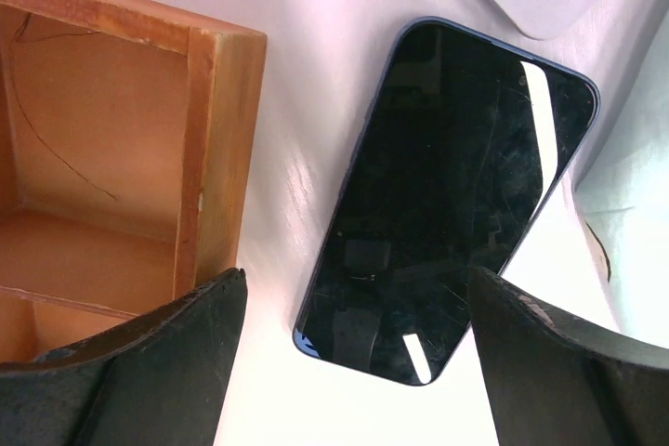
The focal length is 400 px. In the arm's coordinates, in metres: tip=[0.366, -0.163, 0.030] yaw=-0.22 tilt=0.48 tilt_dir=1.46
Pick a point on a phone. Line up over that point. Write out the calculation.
Phone: pixel (483, 111)
Spot straight below the gripper: (356, 259)
Offset right in the picture: about 0.042 m
Offset up in the picture: about 0.058 m
Picture right, in the arm's axes = (cos(yaw), sin(yaw)) = (cos(-0.22), sin(-0.22)) = (0.976, -0.218)
Picture up, in the arm's axes = (-sin(yaw), cos(yaw)) = (0.218, 0.976)
Move = offset right * picture right + offset up * picture up = 0.042 * (0.976, -0.218) + 0.058 * (0.218, 0.976) = (0.054, 0.047) m
Target = tip + move = (0.366, -0.163) + (0.054, 0.047) = (0.420, -0.116) m
Length of the move = sqrt(0.054^2 + 0.047^2) = 0.072 m
Already lined up (within 0.02 m)? 0.072 >= 0.02, so no
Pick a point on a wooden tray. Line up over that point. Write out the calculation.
Wooden tray: pixel (111, 85)
Spot straight below the gripper: (356, 259)
Offset right in the picture: about -0.085 m
Offset up in the picture: about 0.067 m
Picture right, in the arm's axes = (cos(yaw), sin(yaw)) = (cos(-0.22), sin(-0.22)) = (0.976, -0.218)
Picture up, in the arm's axes = (-sin(yaw), cos(yaw)) = (0.218, 0.976)
Move = offset right * picture right + offset up * picture up = -0.085 * (0.976, -0.218) + 0.067 * (0.218, 0.976) = (-0.068, 0.084) m
Target = tip + move = (0.366, -0.163) + (-0.068, 0.084) = (0.298, -0.079) m
Length of the move = sqrt((-0.068)^2 + 0.084^2) = 0.108 m
Already lined up (within 0.02 m)? 0.108 >= 0.02, so no
